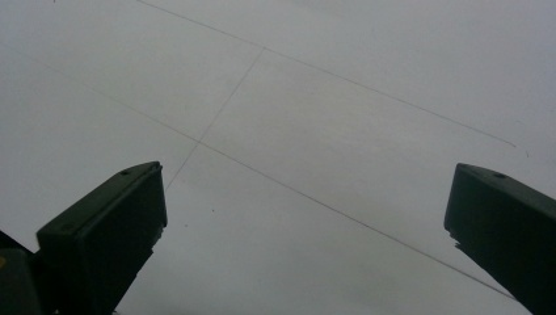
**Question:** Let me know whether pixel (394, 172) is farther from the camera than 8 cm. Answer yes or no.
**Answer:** Yes.

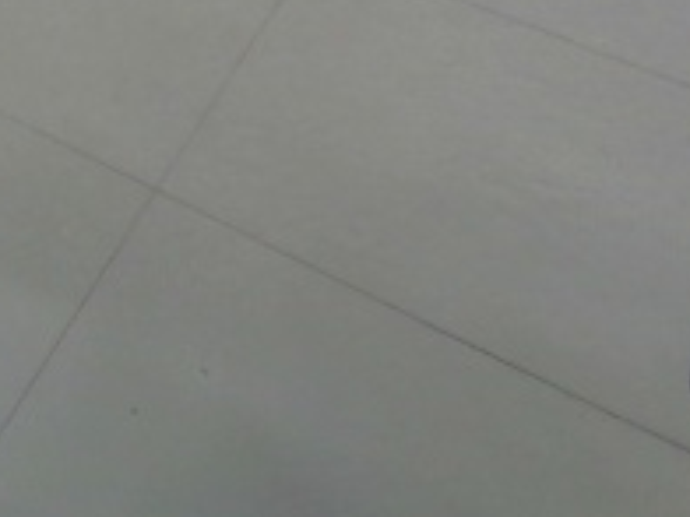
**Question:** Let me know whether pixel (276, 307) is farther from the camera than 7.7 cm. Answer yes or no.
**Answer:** Yes.

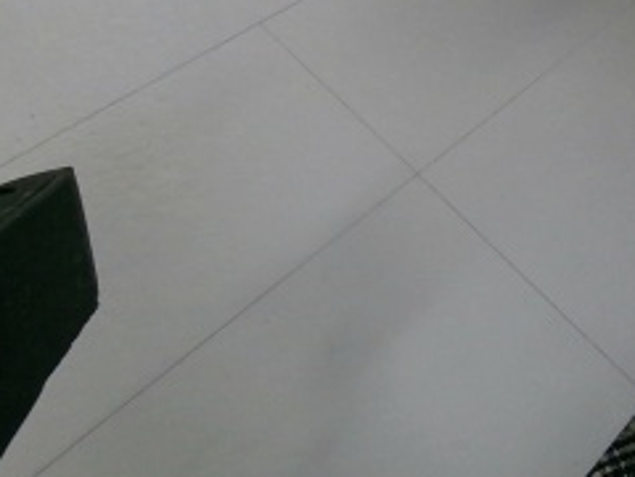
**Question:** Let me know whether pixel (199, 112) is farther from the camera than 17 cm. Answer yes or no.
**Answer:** Yes.

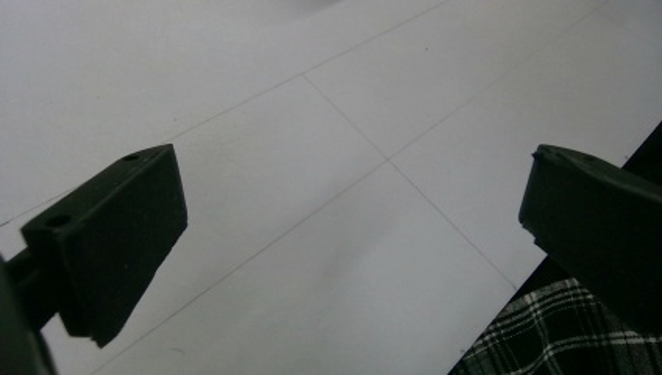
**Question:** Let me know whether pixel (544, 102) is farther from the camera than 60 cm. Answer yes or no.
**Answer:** No.

